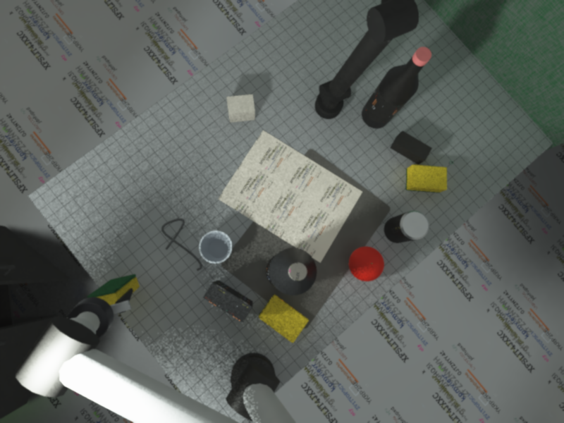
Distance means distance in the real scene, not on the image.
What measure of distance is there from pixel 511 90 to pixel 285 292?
2.751 feet

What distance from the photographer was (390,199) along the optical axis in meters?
1.03

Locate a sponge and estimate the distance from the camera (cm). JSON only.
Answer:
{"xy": [283, 318], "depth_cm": 94.1}

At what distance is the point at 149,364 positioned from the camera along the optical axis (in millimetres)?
1647

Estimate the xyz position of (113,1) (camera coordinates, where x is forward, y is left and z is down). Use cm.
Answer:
(186.0, 77.3, -96.7)

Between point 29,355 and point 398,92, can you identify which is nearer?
point 29,355

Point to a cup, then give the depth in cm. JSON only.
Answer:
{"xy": [215, 247], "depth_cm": 97.6}

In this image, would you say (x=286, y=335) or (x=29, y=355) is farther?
(x=286, y=335)

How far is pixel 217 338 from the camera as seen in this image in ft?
3.12

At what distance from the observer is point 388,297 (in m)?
1.75

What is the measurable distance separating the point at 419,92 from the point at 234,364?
0.83 meters

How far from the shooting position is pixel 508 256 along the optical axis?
1818mm

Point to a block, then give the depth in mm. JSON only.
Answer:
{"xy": [241, 108], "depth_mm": 975}

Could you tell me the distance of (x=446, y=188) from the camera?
39.41 inches

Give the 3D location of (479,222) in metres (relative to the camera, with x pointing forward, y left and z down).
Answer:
(1.832, -0.892, 0.049)

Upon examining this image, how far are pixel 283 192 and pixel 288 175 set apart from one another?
1.71 inches

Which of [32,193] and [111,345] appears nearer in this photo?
[32,193]

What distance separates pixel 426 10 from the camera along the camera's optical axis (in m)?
1.11

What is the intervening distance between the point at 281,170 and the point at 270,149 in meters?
0.06

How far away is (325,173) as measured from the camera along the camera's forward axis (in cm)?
102.5
